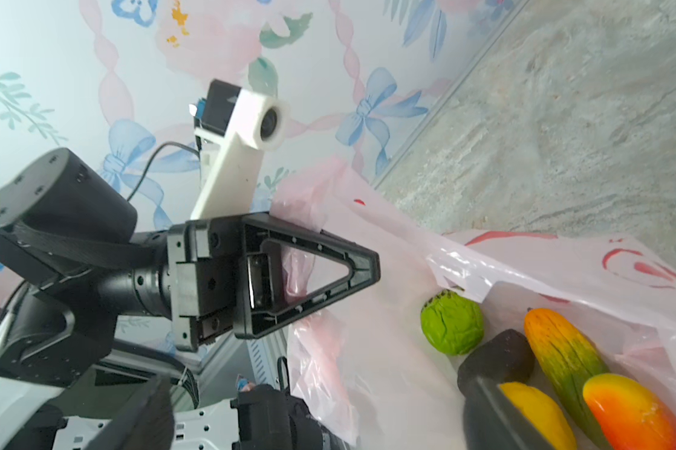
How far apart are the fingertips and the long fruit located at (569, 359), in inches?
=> 14.4
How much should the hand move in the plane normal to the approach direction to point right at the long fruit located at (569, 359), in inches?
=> right 8.9; down 8.5
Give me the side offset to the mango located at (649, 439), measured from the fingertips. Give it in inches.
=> right 9.4
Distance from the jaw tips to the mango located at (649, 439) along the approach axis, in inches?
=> 4.4
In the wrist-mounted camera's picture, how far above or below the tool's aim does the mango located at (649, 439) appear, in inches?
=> down 8.0
